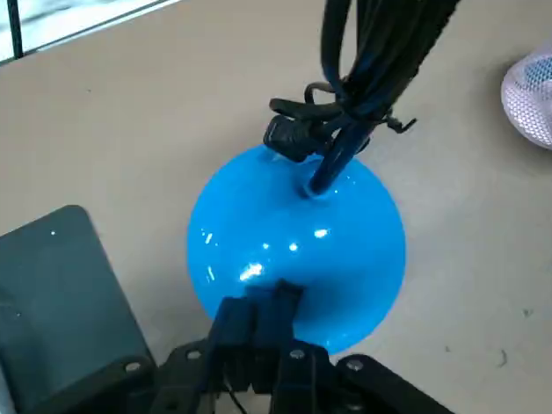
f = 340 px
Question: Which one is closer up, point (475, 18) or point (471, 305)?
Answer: Closer: point (471, 305)

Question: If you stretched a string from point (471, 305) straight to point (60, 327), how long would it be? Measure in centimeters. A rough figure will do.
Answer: I'd say 26 cm.

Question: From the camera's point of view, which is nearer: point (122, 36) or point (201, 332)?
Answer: Point (201, 332) is in front.

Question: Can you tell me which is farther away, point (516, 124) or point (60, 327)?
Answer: The farther one is point (516, 124).

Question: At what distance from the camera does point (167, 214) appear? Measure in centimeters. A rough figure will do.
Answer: I'd say 22 cm.

